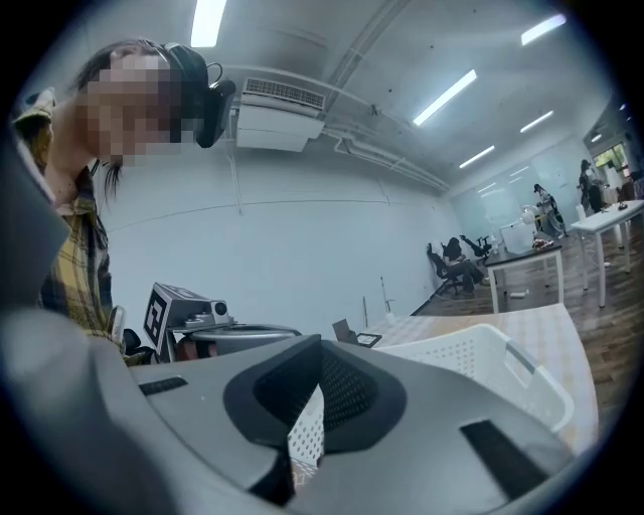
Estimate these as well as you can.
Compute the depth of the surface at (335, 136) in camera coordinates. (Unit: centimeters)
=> Depth: 163.8 cm.
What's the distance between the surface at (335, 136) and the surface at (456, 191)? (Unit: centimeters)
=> They're about 485.0 cm apart.
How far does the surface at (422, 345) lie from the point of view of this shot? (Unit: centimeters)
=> That's 25.7 cm.
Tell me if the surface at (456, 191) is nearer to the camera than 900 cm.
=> yes
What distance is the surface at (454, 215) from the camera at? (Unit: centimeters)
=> Depth: 412.9 cm.
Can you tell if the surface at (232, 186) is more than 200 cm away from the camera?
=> no
